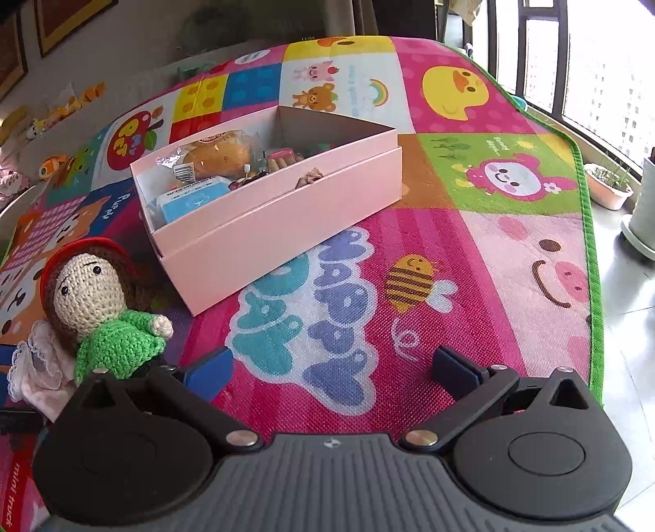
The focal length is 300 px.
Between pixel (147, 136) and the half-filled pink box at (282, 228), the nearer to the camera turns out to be the half-filled pink box at (282, 228).
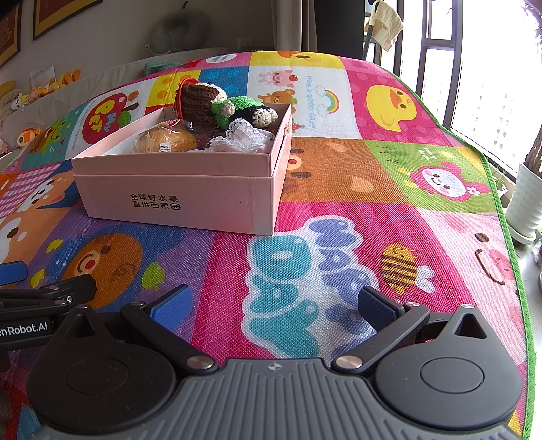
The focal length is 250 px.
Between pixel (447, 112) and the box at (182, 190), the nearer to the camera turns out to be the box at (182, 190).
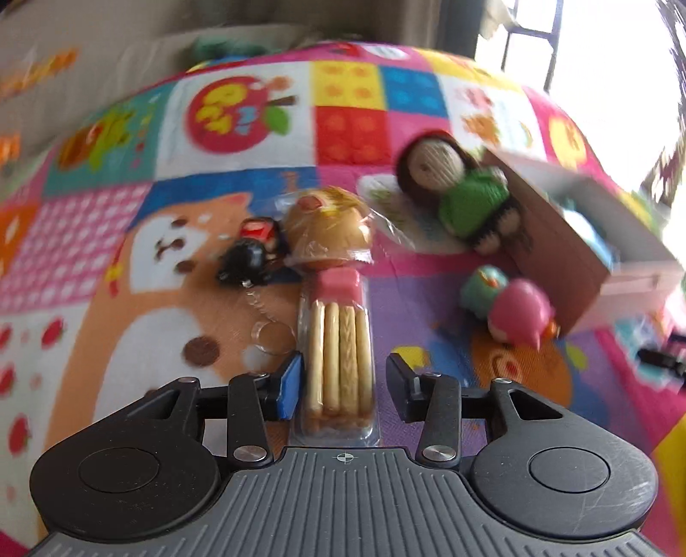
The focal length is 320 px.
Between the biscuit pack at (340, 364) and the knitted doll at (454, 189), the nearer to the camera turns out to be the biscuit pack.
